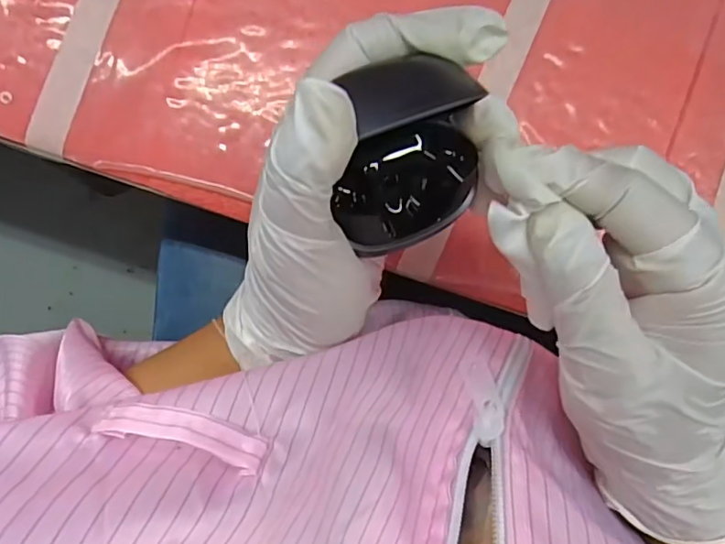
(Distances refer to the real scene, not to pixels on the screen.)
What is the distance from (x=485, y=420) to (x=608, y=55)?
0.713 ft

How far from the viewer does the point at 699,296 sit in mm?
156

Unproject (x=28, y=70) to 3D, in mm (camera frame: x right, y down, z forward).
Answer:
(-172, -104, 280)

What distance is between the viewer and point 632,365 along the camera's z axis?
160 mm

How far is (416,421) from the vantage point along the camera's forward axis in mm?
193

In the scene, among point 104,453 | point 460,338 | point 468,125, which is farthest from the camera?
point 460,338

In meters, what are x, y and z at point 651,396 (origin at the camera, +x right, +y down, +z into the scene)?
(0.086, 0.037, 0.162)

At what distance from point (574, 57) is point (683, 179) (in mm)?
144

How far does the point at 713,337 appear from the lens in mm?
160

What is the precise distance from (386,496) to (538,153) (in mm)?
118

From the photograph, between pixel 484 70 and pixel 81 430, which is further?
pixel 484 70

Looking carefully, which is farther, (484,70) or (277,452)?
(484,70)

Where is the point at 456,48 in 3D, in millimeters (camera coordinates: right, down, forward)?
(29, -68, 166)

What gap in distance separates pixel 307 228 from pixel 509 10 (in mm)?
208

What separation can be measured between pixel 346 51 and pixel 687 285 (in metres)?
0.125

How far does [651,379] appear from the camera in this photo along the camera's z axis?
161mm

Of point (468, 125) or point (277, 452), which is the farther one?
point (468, 125)

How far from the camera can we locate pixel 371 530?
0.549 feet

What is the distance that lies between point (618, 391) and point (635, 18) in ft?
0.740

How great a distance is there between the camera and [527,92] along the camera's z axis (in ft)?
0.955

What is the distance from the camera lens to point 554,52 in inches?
11.45

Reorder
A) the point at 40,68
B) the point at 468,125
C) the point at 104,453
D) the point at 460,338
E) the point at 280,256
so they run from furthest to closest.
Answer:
the point at 40,68 → the point at 460,338 → the point at 468,125 → the point at 280,256 → the point at 104,453

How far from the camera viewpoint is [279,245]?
0.520 feet
